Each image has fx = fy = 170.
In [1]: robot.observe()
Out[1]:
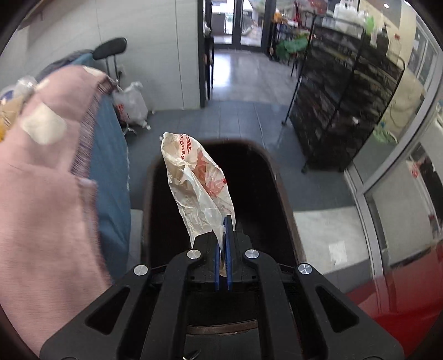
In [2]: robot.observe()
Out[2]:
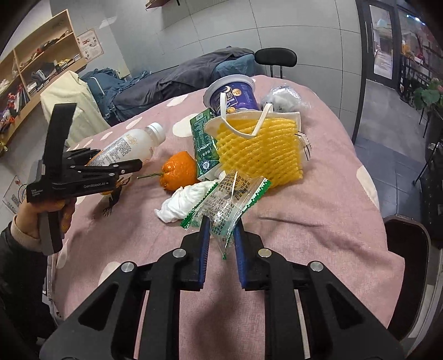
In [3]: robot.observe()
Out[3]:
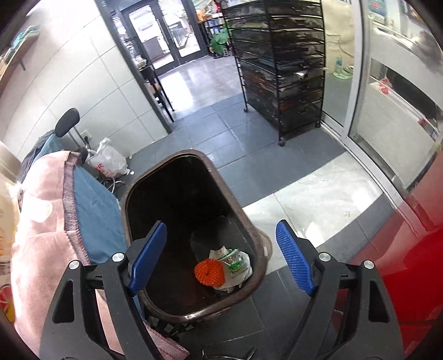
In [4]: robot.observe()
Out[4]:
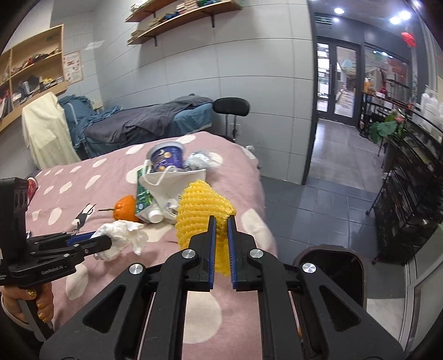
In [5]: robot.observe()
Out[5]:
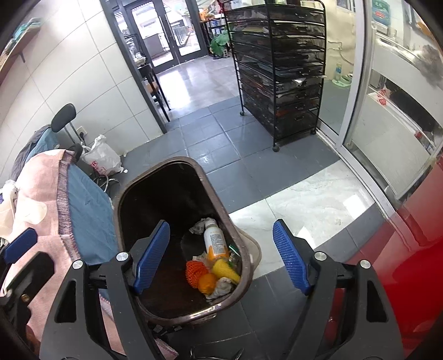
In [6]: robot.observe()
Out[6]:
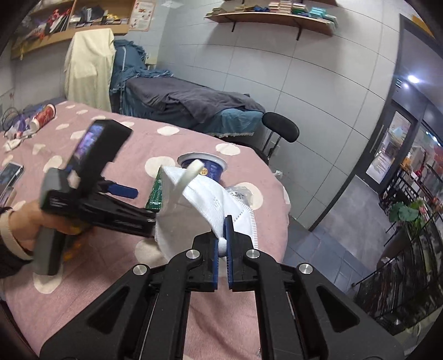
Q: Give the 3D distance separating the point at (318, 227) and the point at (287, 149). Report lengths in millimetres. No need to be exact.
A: Approx. 778 mm.
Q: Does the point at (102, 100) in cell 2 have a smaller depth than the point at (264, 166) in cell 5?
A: No.
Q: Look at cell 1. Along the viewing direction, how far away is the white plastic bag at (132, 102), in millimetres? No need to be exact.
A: Approx. 1011 mm.
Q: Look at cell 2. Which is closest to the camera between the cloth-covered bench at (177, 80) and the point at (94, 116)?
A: The cloth-covered bench at (177, 80).
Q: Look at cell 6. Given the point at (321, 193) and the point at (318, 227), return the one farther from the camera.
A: The point at (318, 227).
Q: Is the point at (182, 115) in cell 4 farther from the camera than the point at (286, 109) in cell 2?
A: Yes.
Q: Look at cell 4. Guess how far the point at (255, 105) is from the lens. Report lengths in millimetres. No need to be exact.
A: Approx. 1214 mm.
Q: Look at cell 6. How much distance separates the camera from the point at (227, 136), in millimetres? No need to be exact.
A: Approx. 990 mm.
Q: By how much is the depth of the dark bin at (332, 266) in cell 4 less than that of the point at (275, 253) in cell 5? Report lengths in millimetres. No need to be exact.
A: 296 mm.
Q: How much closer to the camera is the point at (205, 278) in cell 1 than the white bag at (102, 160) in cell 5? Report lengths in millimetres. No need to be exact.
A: 1001 mm.
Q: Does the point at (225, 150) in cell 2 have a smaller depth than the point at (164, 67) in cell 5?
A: Yes.
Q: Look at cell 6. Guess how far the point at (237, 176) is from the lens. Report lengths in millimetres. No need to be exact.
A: Approx. 361 mm.
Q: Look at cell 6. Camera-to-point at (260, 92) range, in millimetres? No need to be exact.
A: Approx. 1254 mm.
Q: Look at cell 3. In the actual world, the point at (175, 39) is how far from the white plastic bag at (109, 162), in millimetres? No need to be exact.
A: Approx. 3651 mm.
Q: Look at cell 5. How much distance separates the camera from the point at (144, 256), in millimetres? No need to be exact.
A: Approx. 74 mm.
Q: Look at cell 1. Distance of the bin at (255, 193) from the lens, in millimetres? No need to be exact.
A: Approx. 340 mm.
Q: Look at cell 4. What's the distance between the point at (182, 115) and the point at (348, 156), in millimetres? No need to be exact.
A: Approx. 2332 mm.
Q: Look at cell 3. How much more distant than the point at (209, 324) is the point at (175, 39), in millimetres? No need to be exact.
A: Approx. 2367 mm.
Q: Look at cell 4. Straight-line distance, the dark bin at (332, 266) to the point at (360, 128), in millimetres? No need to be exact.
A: Approx. 4001 mm.
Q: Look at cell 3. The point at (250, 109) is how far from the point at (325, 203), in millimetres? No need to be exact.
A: Approx. 915 mm.
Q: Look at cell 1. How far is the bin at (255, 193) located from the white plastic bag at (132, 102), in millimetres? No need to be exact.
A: Approx. 1131 mm.
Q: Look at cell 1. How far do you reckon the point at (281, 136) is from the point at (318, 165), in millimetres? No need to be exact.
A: Approx. 343 mm.
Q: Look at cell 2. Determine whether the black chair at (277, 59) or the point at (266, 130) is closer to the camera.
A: The point at (266, 130).
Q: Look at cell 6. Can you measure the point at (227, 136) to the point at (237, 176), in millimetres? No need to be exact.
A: Approx. 676 mm.
